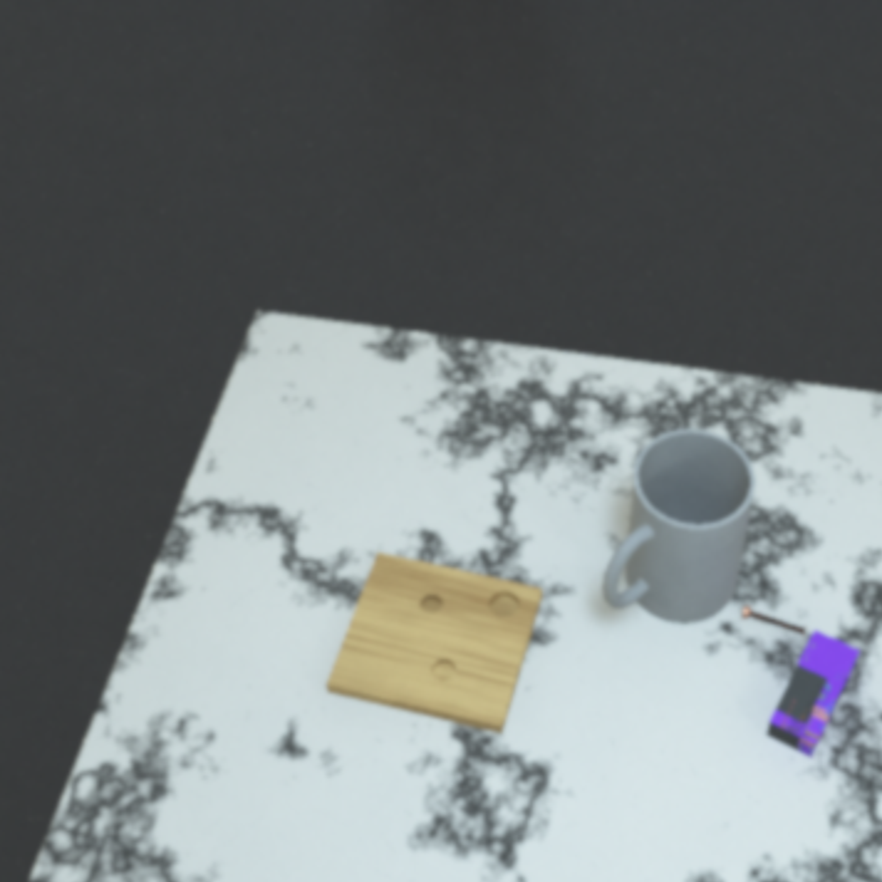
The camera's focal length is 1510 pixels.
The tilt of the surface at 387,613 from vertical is 90 degrees.
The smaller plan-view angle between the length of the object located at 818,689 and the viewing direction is 35 degrees.
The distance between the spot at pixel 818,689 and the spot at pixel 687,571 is 11 centimeters.
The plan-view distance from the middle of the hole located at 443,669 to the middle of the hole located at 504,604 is 6 centimeters.
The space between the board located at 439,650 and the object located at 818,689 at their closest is 16 centimeters.
